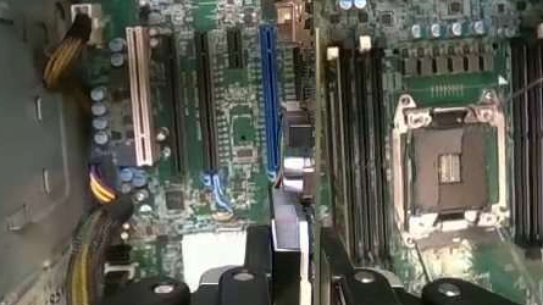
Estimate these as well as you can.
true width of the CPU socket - 7.5 centimeters
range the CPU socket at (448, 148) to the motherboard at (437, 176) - 2.0 centimeters
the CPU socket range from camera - 31.3 centimeters
